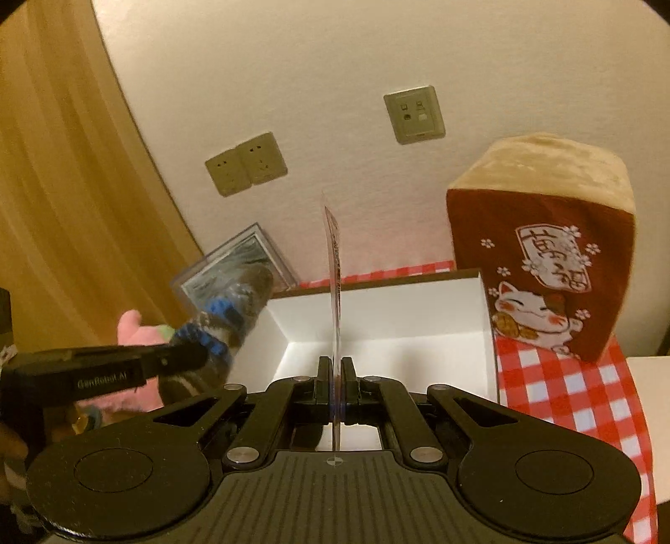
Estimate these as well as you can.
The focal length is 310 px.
Q: Checking: how far is the point at x=150, y=235 from my camera right now (centimeters)?
A: 59.1 cm
Q: Out of the point at x=137, y=452 and the big brown plush cushion seen at x=544, y=260, which is closer in?
A: The point at x=137, y=452
Q: Could you check which is nearer to the camera, the point at x=310, y=119 or the point at x=237, y=211?
A: The point at x=310, y=119
Q: How long would a straight line from the big brown plush cushion seen at x=544, y=260 to the point at x=378, y=75 be (centimeters)?
A: 37.5 cm
Q: How far apart are the point at x=310, y=119 and the point at x=271, y=105 in real space, point to point (centimeters)?
A: 7.7 cm
Q: Checking: how far is the point at x=436, y=58 from my camera right now (centimeters)?
A: 37.4 cm
